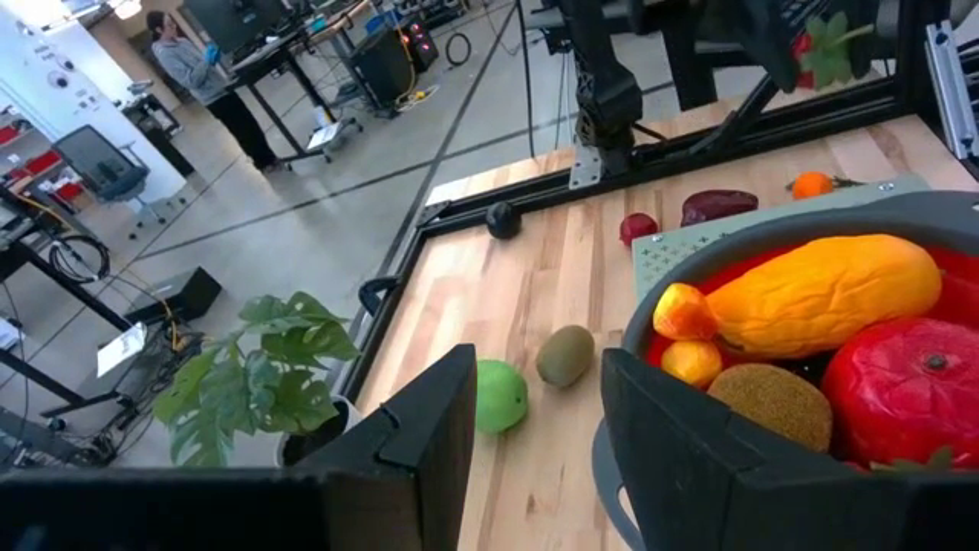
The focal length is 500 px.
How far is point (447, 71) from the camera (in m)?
4.906
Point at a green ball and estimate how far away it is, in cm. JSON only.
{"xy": [500, 384], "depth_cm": 50.3}
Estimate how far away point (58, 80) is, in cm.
472.3
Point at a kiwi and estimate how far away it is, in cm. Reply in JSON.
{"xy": [770, 395], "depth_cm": 22.3}
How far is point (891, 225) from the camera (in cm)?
25.4
